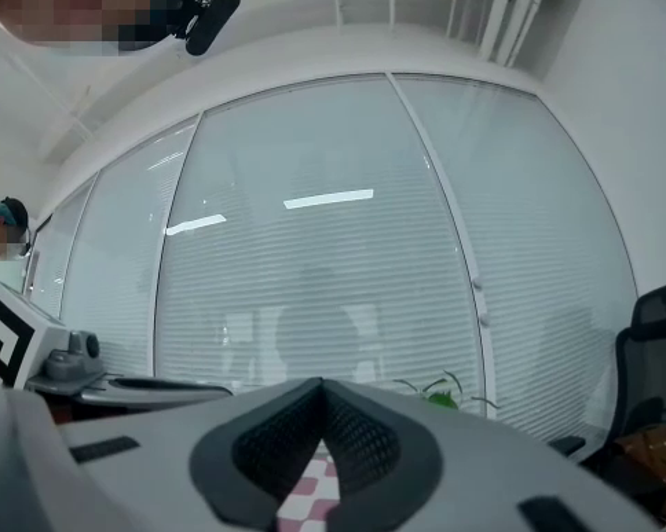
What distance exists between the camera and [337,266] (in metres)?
0.618

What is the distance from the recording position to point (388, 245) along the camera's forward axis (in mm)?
620

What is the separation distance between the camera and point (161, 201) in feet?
2.567

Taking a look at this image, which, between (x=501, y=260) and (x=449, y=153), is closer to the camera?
(x=501, y=260)

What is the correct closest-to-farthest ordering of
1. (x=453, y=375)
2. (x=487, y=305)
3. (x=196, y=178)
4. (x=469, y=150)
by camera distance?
1. (x=453, y=375)
2. (x=487, y=305)
3. (x=469, y=150)
4. (x=196, y=178)

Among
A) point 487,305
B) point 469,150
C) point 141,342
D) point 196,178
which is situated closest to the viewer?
point 487,305

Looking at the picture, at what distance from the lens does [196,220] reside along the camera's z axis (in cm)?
72.4

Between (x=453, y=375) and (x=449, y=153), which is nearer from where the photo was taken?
(x=453, y=375)

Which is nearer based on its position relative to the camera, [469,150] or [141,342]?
[141,342]

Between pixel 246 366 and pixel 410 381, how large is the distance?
0.479 meters

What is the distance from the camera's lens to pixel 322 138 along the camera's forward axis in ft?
2.574

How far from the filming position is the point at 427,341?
20.82 inches

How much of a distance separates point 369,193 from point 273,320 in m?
0.516

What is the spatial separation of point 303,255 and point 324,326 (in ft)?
0.743

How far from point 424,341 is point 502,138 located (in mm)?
980

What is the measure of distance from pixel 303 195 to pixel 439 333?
615 millimetres

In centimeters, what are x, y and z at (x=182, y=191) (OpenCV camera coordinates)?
(-66.8, -34.2, 78.5)

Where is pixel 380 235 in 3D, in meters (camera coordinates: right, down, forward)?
(0.146, -0.094, 0.632)

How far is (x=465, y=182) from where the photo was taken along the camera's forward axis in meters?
0.658

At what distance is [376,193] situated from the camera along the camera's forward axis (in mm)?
678

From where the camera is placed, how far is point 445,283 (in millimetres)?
567

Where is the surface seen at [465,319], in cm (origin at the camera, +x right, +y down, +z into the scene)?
(38.4, 15.0, 52.9)

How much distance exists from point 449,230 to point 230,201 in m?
0.778
